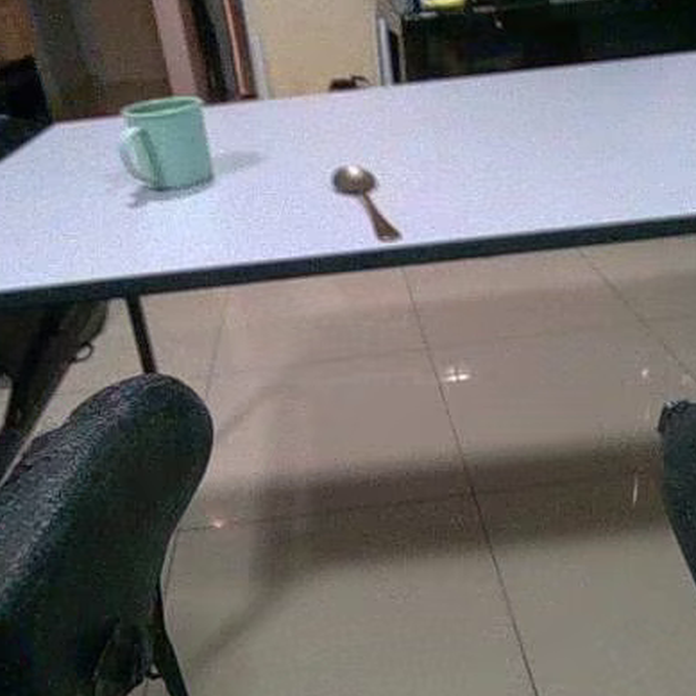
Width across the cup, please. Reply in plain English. The real width of the cup is roughly 0.077 metres.
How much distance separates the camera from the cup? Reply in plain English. In this image, the depth of the cup is roughly 0.676 metres.
